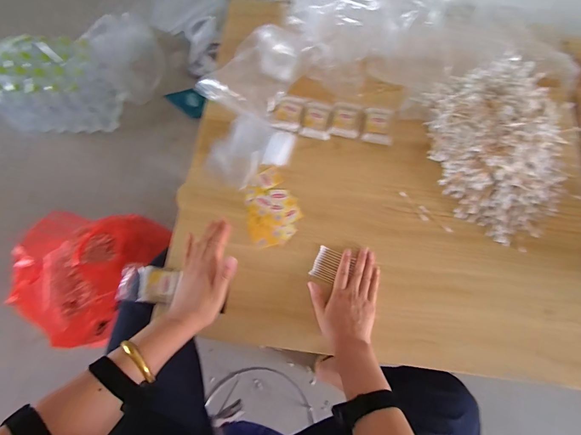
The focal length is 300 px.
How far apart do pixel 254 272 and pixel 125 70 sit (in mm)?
1131

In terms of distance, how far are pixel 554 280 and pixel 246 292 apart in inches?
21.60

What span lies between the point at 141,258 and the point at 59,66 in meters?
0.764

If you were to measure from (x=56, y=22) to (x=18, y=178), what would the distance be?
0.827m

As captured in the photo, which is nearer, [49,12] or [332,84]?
[332,84]

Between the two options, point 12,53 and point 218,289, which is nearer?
point 218,289

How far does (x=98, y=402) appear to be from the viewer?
327 millimetres

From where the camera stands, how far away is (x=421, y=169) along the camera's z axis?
23.97 inches

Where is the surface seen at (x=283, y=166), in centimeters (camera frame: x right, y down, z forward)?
(-1.4, -10.3, 60.7)

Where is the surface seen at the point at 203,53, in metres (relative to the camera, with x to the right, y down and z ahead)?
(-0.384, -0.724, 1.329)

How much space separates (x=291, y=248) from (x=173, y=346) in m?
0.253

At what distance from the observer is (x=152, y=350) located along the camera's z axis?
0.382 m

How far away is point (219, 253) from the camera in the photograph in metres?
0.455

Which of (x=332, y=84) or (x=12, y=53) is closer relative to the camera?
(x=332, y=84)

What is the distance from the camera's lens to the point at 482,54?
631mm

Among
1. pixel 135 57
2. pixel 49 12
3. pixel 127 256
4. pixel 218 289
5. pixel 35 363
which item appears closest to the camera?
pixel 218 289

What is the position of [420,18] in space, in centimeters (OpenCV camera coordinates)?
(25.9, -39.9, 60.2)

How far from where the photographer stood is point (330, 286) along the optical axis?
0.531 metres

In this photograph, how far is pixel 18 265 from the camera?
779 millimetres

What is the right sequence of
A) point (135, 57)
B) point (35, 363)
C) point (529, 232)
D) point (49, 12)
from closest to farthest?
point (529, 232) → point (35, 363) → point (135, 57) → point (49, 12)

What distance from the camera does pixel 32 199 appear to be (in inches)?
59.63

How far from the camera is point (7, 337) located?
3.313 ft

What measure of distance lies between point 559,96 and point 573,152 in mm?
130
